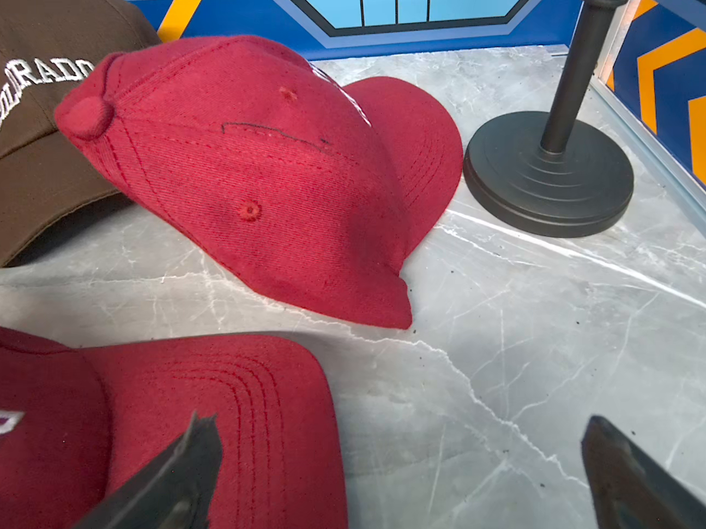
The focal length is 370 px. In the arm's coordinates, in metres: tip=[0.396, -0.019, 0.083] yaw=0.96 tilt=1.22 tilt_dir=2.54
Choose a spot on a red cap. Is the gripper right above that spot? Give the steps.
Red cap: pixel (300, 173)
Spot straight below the gripper: (403, 494)
Error right in the image: about -0.041 m
Error up in the image: about 0.086 m
Image right, in the arm's axes = (cos(yaw), sin(yaw)) = (cos(0.96), sin(0.96)) = (0.574, 0.819)
Image up, in the arm's axes = (-sin(yaw), cos(yaw)) = (-0.819, 0.574)
Move = error right * image right + error up * image up = -0.041 * (0.574, 0.819) + 0.086 * (-0.819, 0.574) = (-0.094, 0.016) m
Goal = tip + move = (0.396, -0.019) + (-0.094, 0.016) = (0.302, -0.003) m
Length of the move = sqrt((-0.094)^2 + 0.016^2) = 0.095 m
Lined up (within 0.02 m)? 0.095 >= 0.02, so no
